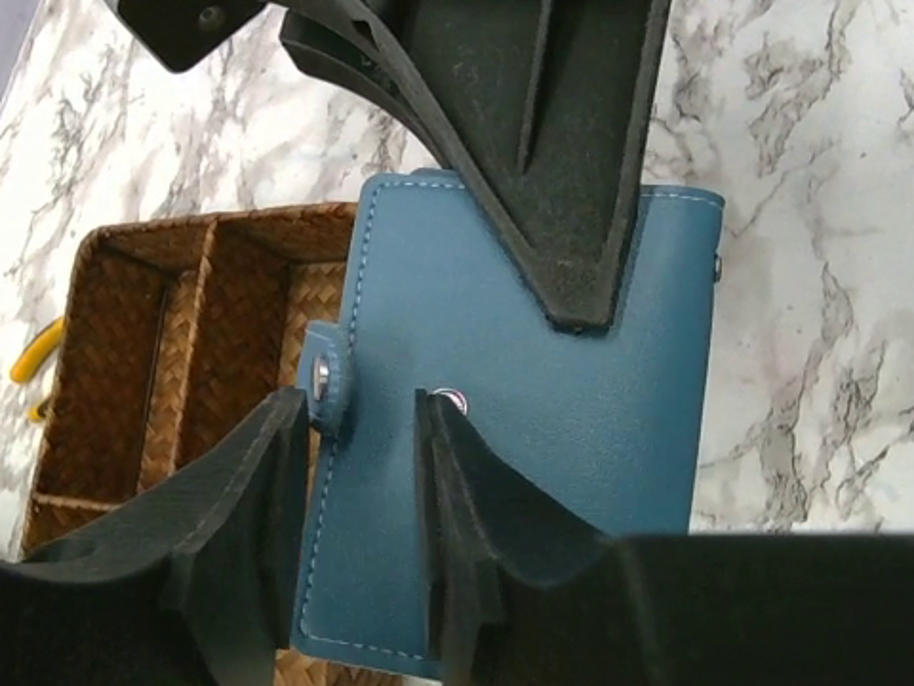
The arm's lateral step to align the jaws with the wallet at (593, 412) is 4.6 cm right.
